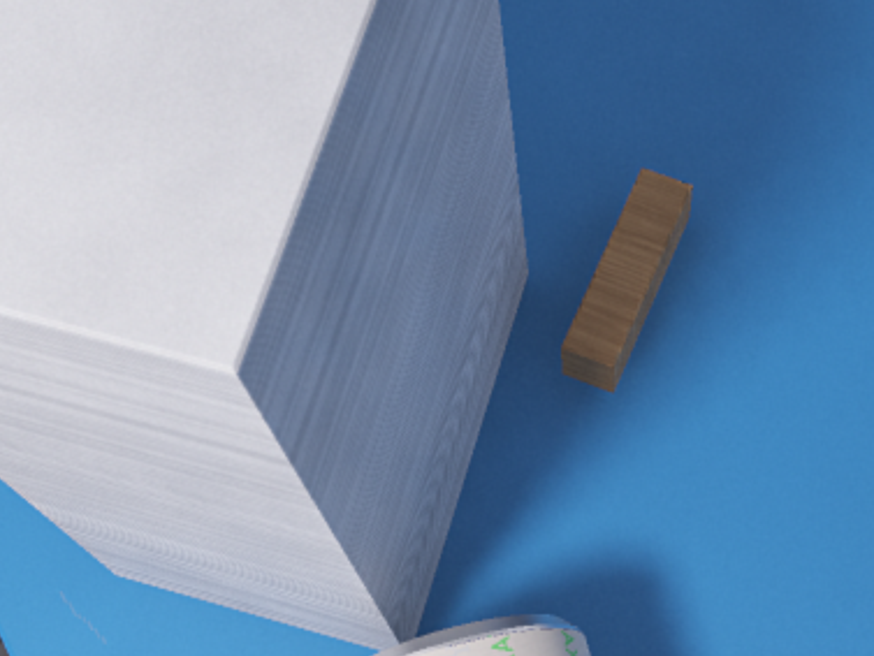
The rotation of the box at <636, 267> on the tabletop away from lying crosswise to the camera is 66°.
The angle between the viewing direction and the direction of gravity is 23°.
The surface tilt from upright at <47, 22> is 90°.
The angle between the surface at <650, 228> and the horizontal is 0°.
